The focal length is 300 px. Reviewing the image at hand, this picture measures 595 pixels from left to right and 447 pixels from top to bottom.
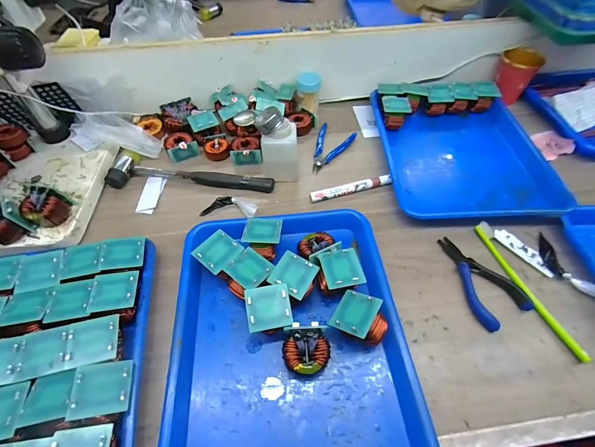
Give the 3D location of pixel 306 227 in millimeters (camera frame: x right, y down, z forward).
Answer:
(13, 5, 434)

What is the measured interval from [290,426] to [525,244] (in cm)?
39.2

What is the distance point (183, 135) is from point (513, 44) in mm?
661

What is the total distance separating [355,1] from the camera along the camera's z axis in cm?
98.0

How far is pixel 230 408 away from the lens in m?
0.308

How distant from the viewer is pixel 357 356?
337 mm

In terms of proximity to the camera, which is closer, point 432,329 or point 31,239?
point 432,329

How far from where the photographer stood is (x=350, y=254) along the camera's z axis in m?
0.364

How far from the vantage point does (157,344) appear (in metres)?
0.349

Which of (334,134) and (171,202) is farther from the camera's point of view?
(334,134)

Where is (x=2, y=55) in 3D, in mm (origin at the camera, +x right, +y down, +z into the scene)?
(-381, -217, 392)

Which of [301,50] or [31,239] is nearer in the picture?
[31,239]

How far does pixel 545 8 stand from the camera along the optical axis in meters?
0.505

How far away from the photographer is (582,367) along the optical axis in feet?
1.102

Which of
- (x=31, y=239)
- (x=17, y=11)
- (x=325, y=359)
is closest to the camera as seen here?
(x=325, y=359)

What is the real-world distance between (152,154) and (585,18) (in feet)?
2.429

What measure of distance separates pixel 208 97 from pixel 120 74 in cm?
15.5

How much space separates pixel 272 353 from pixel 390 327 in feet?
0.440

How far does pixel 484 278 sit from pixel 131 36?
2.363 ft

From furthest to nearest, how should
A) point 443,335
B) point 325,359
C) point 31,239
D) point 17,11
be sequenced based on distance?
point 17,11 → point 31,239 → point 443,335 → point 325,359

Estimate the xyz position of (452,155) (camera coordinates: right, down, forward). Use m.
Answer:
(0.283, -0.123, 0.552)

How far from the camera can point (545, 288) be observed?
39.2 centimetres

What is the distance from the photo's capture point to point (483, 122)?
0.605m
